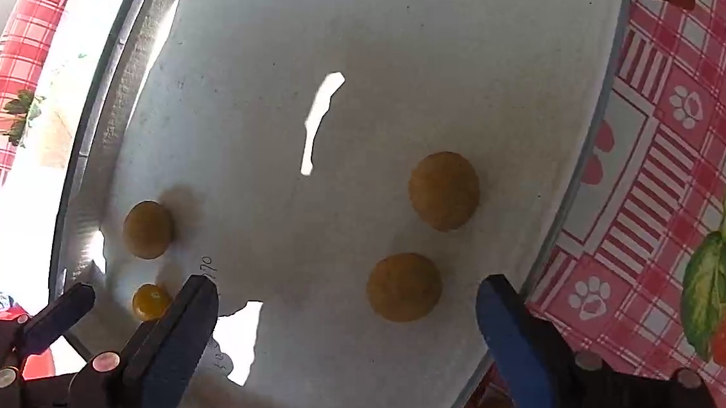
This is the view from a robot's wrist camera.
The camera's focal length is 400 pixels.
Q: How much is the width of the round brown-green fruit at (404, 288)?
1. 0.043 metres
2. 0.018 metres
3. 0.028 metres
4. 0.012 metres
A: 3. 0.028 metres
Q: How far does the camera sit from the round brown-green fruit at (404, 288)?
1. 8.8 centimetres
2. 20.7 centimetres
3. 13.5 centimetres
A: 3. 13.5 centimetres
